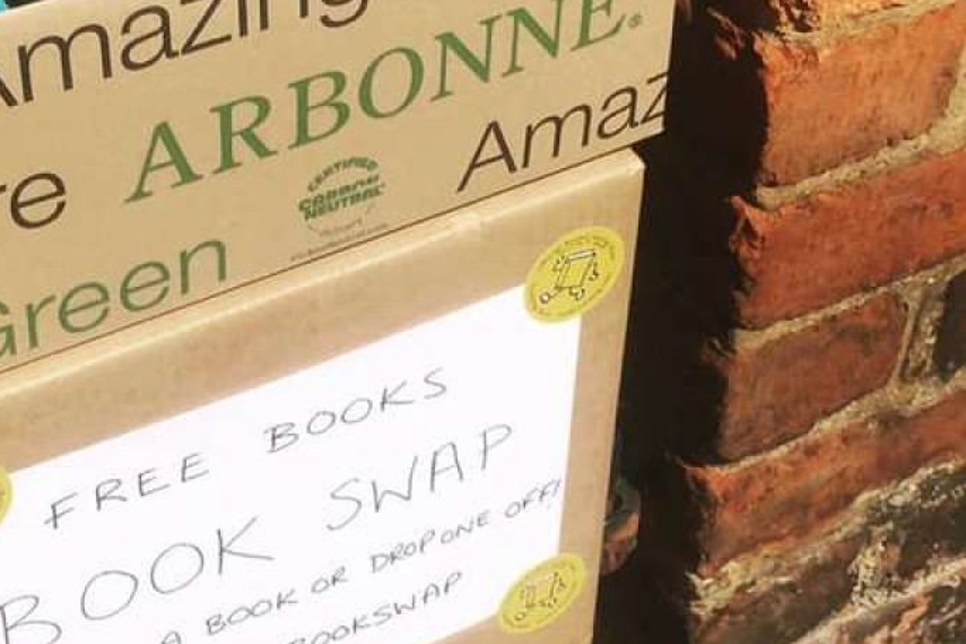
- Taking depth into account, what's the distance between pixel (753, 216) and pixel (324, 281)?
A) 3 feet
B) 1 foot
C) 2 feet
- B
- Seen from the camera, which is farther off, pixel (548, 6) or pixel (848, 475)?
A) pixel (848, 475)
B) pixel (548, 6)
- A
- In terms of distance to the camera, which is greater: pixel (753, 216) or pixel (324, 281)?
A) pixel (753, 216)
B) pixel (324, 281)
- A
- The red brick at (798, 376) is how far from the camera?
A) 3 feet
B) 8 feet
C) 5 feet
D) 2 feet
- C
